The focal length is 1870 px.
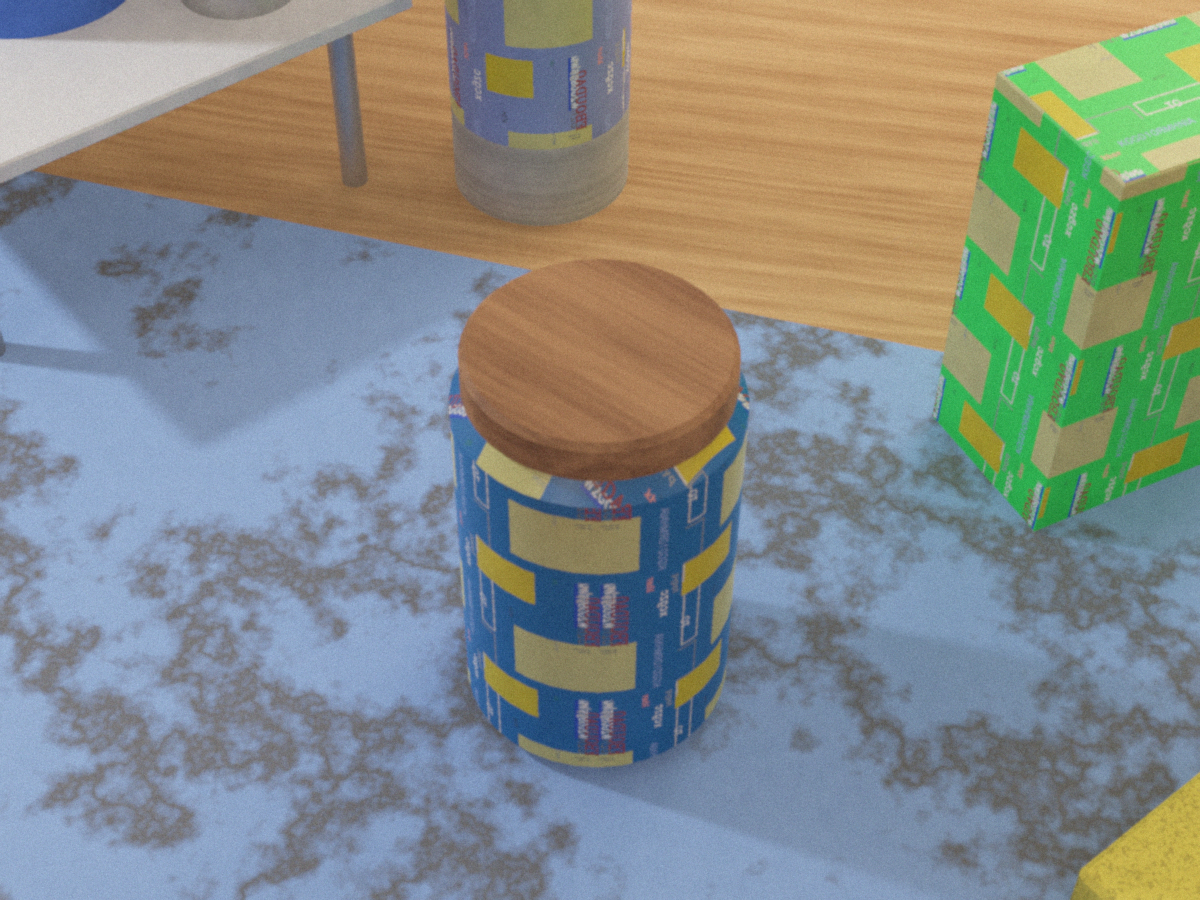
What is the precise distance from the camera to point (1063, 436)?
640 mm

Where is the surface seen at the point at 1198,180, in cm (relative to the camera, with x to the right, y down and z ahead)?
(18.5, -8.3, 57.7)

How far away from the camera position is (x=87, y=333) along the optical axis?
745 millimetres

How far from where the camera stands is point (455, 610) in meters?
0.65

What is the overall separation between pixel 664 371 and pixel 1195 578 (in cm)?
24.9

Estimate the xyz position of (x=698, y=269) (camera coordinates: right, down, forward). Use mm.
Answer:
(41, -75, 775)

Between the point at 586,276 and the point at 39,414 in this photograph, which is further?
the point at 39,414

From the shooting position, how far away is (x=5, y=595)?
651 mm

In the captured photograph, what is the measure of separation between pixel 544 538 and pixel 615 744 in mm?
97

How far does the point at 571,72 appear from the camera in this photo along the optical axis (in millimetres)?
742

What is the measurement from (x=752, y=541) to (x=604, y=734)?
0.384 feet

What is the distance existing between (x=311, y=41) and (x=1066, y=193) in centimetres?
30.3

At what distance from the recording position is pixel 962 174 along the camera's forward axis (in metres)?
0.82

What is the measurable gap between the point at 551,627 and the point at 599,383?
0.08 meters

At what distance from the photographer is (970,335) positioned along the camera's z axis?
0.67 m

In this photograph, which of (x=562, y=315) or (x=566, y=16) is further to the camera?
(x=566, y=16)

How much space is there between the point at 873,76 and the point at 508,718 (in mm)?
412

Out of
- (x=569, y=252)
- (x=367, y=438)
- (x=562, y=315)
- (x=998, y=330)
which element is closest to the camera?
(x=562, y=315)

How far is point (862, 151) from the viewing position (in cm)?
83.2

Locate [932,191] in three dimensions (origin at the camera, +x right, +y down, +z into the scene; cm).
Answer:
(14.5, -11.3, 81.3)

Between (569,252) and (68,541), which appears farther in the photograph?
(569,252)

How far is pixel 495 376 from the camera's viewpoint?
1.688 feet

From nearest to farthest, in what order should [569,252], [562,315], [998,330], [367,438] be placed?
[562,315] < [998,330] < [367,438] < [569,252]
